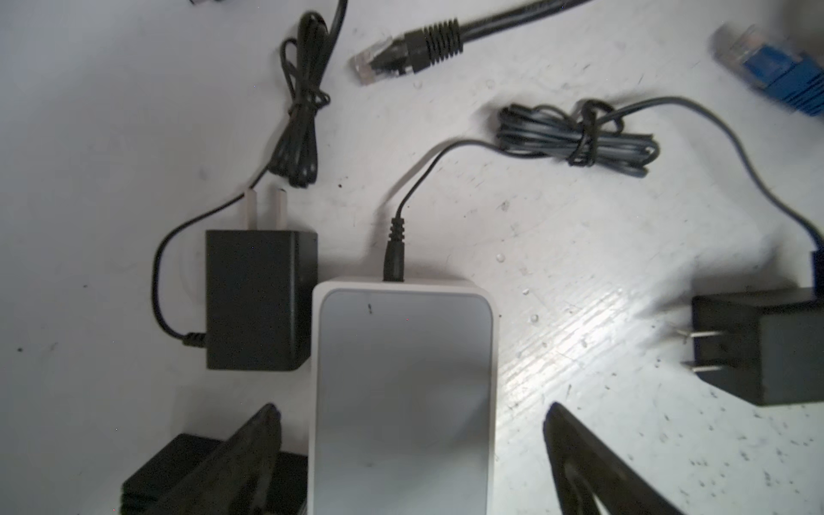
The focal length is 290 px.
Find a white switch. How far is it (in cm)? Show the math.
Location: (401, 379)
Edge pixels: (310, 396), (495, 402)
Size in pixels = sqrt((495 - 310)**2 + (402 - 396)**2) = 185 px
Real size ~ 6.9 cm
Distance = focal length * real size / size in pixels = 290 * 6.9 / 185 = 10.8 cm
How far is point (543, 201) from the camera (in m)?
0.127
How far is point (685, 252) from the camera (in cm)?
12.7
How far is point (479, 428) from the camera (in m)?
0.108
